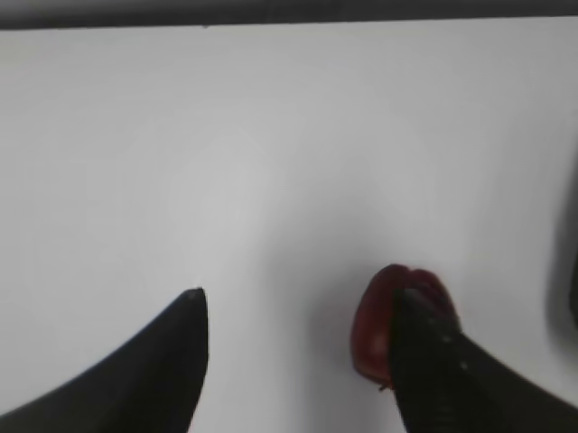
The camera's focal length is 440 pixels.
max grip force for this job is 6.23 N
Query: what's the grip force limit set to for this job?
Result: 6.23 N
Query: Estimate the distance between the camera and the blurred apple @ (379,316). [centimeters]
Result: about 28.3cm
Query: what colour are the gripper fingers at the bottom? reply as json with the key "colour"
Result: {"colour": "black"}
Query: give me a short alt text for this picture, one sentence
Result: two dark gripper fingers reach toward a shiny dark red object on a white surface.
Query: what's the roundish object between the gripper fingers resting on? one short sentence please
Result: it's resting on a plain white surface.
